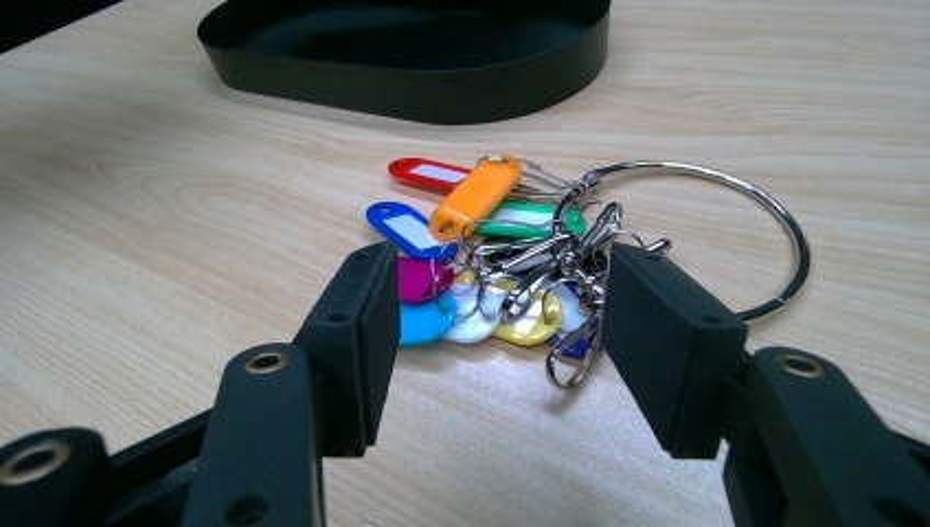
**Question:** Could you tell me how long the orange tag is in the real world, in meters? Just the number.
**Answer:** 0.046

